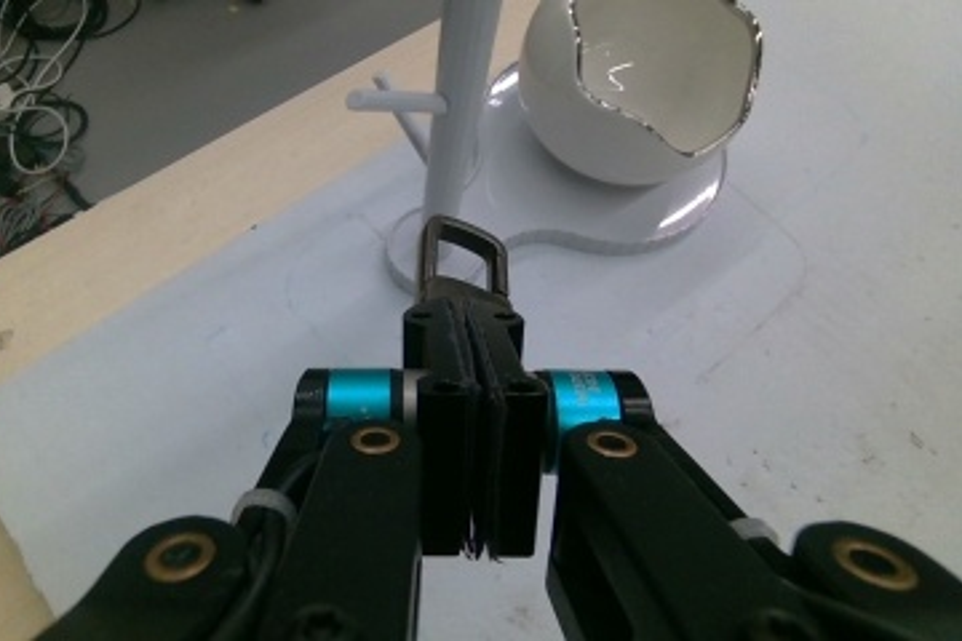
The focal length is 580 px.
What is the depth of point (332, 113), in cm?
42.6
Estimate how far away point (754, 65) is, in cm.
32.8
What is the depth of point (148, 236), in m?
0.379
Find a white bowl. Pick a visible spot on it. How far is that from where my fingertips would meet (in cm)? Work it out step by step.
Where the fingertips would meet: at (450, 359), depth ≈ 11.4 cm
White bowl: at (639, 68), depth ≈ 36.9 cm
Ahead = object depth - fingertip depth = 36.9 - 11.4 = 25.5 cm
Right of the fingertips ≈ 14.3 cm
Down from the fingertips ≈ -16.9 cm
Distance = √(ahead² + right² + down²) = √(25.5² + 14.3² + (-16.9)²) = 33.8 cm
